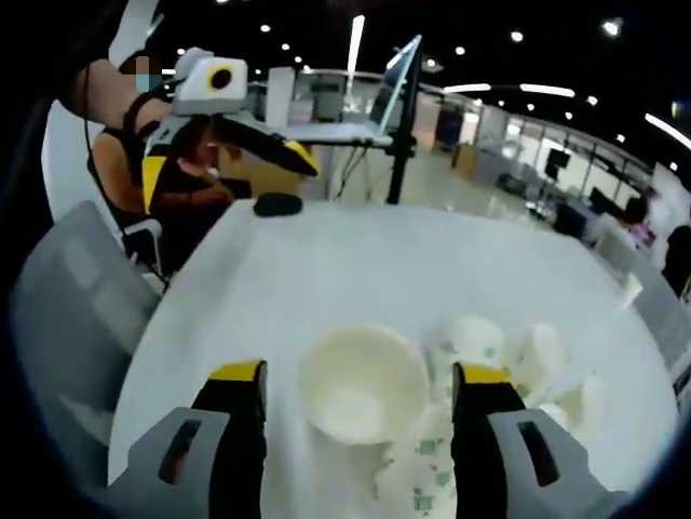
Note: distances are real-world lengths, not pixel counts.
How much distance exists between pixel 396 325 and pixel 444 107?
594.5cm

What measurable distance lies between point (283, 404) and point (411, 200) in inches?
113.66

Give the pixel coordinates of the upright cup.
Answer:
[362, 382]

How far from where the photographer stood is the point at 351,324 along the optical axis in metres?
0.237

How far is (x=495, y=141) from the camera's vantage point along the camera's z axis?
393.4cm

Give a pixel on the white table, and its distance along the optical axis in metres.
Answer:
(357, 260), 0.331 metres

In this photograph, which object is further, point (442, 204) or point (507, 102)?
point (507, 102)

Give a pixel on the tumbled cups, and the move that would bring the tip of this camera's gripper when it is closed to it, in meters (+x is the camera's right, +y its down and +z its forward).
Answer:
(497, 361), offset (0.099, 0.022, 0.016)

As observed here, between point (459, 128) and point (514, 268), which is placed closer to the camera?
point (514, 268)

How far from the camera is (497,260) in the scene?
38.3cm

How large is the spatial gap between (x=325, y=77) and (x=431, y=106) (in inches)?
107.28

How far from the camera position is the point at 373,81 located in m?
4.358

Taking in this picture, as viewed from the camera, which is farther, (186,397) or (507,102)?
(507,102)

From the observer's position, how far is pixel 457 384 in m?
0.088

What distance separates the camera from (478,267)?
35.5cm

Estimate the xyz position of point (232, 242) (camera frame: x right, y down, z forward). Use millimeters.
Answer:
(-201, -33, 330)

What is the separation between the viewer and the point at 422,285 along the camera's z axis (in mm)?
300

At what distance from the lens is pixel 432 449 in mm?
90

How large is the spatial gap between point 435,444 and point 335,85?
630.6cm

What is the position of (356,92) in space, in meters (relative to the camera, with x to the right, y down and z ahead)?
(-0.011, -4.248, 4.550)
